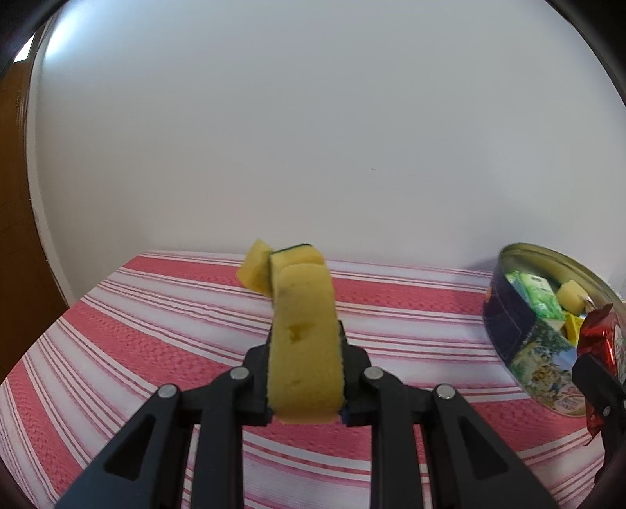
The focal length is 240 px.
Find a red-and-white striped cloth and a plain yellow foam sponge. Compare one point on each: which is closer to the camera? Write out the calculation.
Red-and-white striped cloth: at (175, 317), depth ≈ 25.2 cm
Plain yellow foam sponge: at (305, 366), depth ≈ 7.6 cm
Depths: 7.6 < 25.2
Closer: plain yellow foam sponge
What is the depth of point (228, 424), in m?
0.055
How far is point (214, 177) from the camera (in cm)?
35.4
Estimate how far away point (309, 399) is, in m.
0.069
